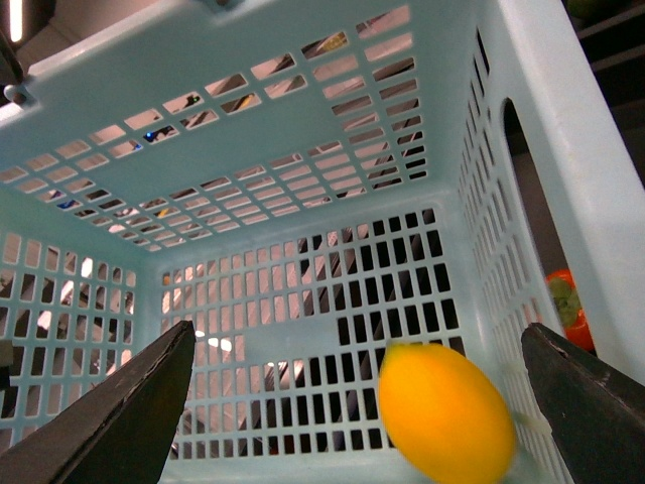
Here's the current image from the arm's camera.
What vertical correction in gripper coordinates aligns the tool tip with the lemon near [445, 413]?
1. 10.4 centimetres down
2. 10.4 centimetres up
1

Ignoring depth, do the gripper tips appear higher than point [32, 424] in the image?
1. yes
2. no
1

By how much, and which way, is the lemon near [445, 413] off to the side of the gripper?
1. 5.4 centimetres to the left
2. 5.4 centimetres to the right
2

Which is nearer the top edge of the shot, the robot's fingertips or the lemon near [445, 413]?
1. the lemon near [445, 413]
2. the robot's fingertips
2

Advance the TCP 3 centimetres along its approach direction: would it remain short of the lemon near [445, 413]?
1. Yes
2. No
1

